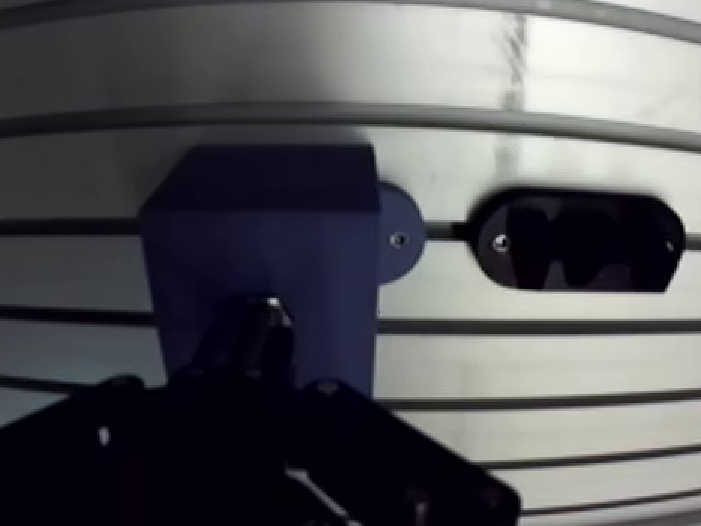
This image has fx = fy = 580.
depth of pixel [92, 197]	238 mm
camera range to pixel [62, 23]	201 mm
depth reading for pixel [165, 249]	172 mm
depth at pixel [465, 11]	201 mm
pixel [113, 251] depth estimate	251 mm
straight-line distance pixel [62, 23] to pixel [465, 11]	162 mm
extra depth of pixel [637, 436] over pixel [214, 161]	100 mm
